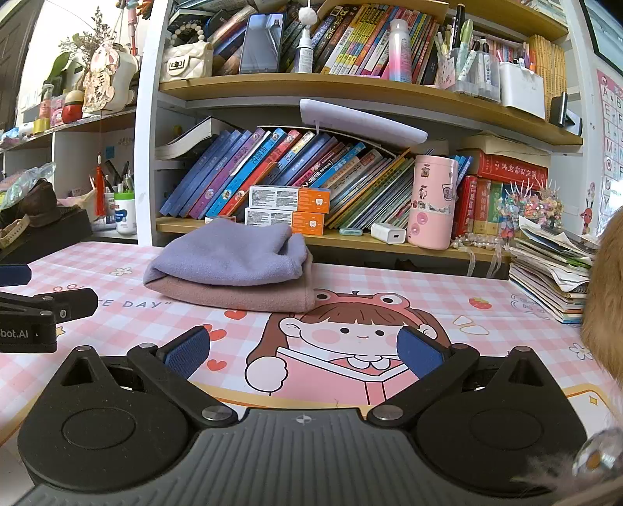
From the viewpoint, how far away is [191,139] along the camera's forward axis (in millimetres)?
510

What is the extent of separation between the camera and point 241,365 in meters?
0.23

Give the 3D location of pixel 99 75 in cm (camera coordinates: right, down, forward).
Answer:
(-45.1, -41.2, 43.4)

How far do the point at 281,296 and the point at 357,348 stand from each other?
0.321 ft

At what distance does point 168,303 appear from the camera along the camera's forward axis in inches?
12.64

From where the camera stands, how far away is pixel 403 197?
53.5 cm

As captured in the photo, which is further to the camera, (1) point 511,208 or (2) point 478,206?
(2) point 478,206

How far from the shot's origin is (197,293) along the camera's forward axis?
12.40 inches

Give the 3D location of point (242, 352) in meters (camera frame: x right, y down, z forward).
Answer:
(-0.052, 0.083, 0.248)

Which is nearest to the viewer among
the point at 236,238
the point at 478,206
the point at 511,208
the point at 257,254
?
the point at 257,254

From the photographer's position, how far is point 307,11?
0.36 meters

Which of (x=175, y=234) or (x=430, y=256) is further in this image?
(x=175, y=234)

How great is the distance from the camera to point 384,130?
431 mm

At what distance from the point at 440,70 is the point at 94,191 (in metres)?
0.89

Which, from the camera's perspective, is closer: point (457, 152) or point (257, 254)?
point (257, 254)

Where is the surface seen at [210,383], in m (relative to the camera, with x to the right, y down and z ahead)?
(-0.070, 0.096, 0.204)

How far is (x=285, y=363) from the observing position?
23.8 centimetres

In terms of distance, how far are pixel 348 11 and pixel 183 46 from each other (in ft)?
1.14

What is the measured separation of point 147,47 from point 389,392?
2.251 ft

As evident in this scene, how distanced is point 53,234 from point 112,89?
33.5 centimetres

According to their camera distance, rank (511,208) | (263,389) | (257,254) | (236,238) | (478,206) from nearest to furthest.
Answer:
(263,389), (257,254), (236,238), (511,208), (478,206)

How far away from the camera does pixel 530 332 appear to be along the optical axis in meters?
0.28

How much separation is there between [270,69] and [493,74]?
417mm
